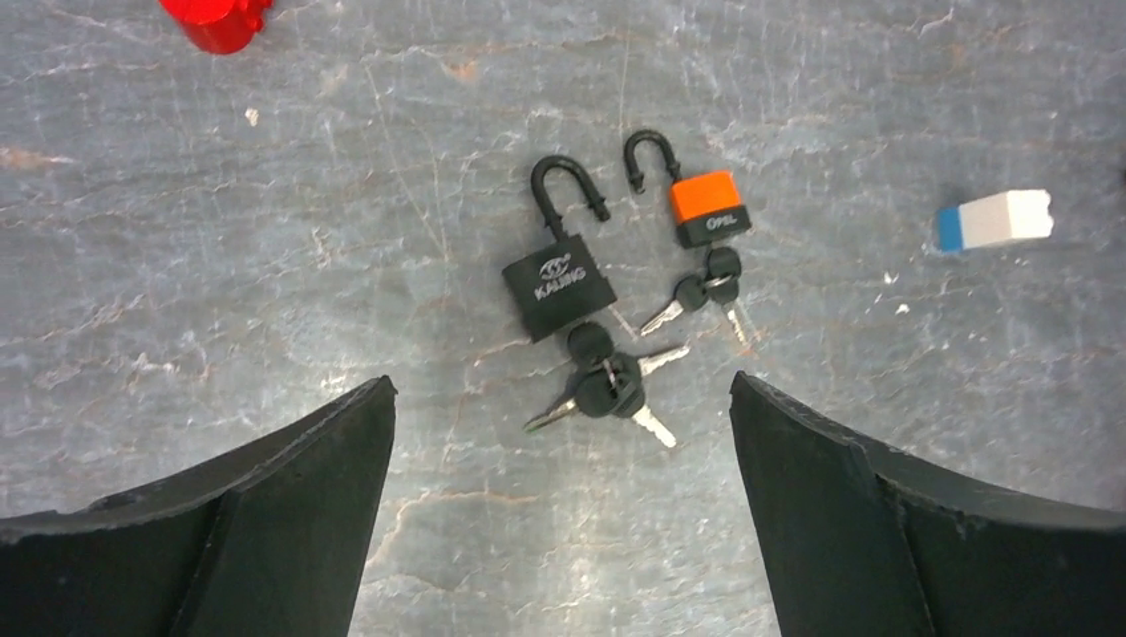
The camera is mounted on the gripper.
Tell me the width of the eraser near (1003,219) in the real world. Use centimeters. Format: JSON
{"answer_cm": 3.3}

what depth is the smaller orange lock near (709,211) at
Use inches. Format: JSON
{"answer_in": 14.4}

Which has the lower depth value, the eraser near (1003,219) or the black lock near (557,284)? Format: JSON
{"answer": "black lock"}

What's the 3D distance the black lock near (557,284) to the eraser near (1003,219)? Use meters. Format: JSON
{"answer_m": 0.308}

